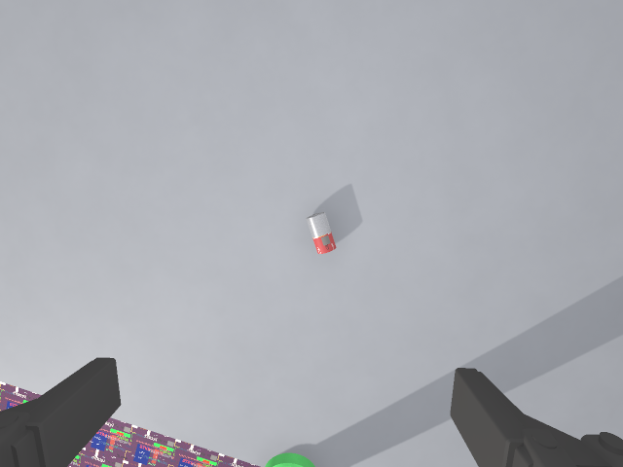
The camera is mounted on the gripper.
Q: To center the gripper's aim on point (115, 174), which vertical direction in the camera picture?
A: Up
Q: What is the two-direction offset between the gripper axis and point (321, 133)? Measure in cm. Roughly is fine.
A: 1 cm to the right / 12 cm up
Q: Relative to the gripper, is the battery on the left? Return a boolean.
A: False
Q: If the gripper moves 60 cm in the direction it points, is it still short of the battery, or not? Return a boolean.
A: False
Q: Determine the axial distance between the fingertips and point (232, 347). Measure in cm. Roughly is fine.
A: About 31 cm
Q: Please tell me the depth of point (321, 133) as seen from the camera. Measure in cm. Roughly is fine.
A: About 38 cm
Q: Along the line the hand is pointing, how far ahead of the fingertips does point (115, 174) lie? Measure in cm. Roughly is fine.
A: About 32 cm
